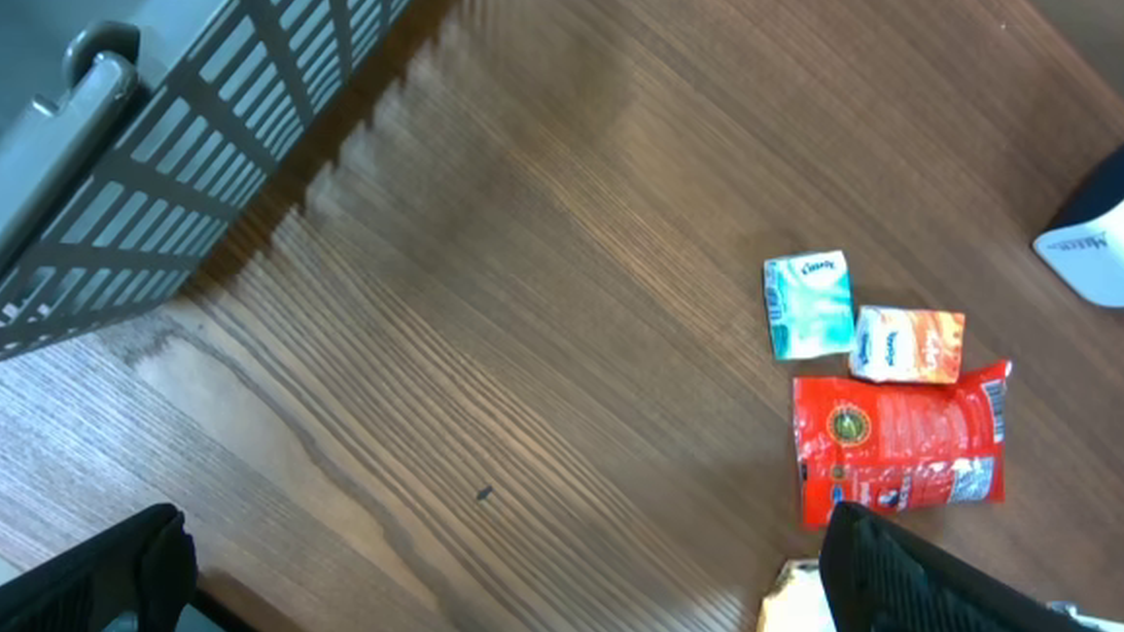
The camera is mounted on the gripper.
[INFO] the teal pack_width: 5.5 cm
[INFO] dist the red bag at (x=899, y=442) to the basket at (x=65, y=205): 50.1 cm
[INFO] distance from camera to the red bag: 44.6 cm
